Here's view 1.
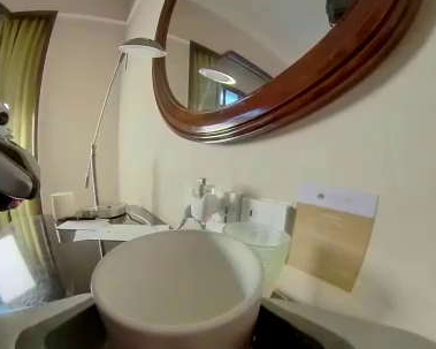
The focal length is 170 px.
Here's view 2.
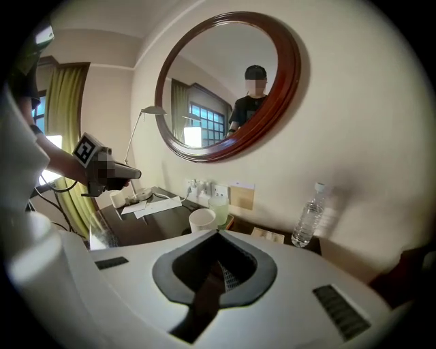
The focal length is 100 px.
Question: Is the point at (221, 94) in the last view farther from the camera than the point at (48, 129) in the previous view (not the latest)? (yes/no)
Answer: no

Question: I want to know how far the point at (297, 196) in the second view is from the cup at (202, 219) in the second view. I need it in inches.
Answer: 12.8

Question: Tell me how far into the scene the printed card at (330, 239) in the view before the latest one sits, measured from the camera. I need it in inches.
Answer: 7.9

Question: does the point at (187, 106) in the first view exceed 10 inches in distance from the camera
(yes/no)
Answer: yes

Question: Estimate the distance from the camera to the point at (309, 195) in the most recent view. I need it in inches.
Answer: 10.7

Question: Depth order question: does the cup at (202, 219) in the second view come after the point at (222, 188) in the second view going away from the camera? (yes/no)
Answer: no

